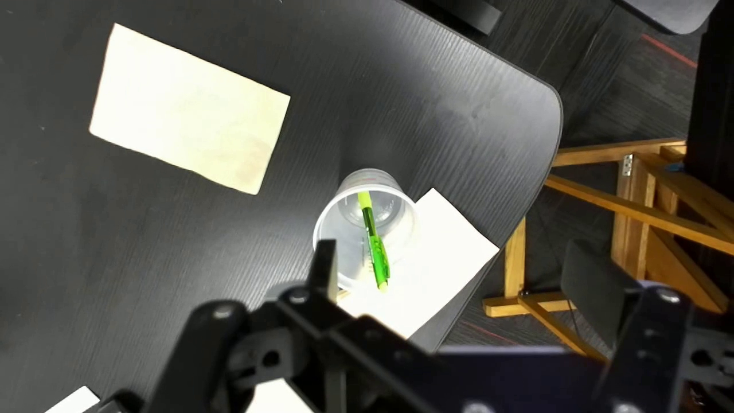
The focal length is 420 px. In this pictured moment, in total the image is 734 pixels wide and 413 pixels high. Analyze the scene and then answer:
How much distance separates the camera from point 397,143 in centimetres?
41.8

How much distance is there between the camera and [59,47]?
383 millimetres

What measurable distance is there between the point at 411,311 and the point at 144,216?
0.303 m

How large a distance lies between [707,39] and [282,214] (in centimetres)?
105.4

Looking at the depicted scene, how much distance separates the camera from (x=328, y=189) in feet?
1.414

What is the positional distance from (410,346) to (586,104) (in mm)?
1420

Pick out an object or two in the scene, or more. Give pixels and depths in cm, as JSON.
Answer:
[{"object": "cup", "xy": [345, 233], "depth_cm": 42.3}, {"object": "pen", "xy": [375, 246], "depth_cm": 36.6}]

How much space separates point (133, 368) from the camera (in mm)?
497

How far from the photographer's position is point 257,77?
395mm

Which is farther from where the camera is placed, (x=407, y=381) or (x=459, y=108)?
(x=459, y=108)

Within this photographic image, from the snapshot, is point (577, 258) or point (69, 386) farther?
point (69, 386)

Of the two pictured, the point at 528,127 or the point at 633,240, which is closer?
the point at 528,127

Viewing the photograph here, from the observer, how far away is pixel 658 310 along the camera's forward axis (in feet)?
0.351

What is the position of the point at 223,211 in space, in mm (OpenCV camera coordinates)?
(-152, 4, 436)

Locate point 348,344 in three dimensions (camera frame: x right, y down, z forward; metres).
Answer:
(-0.004, 0.029, 0.089)

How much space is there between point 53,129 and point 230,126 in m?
0.171

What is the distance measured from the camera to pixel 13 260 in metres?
0.449

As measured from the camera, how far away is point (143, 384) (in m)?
0.505
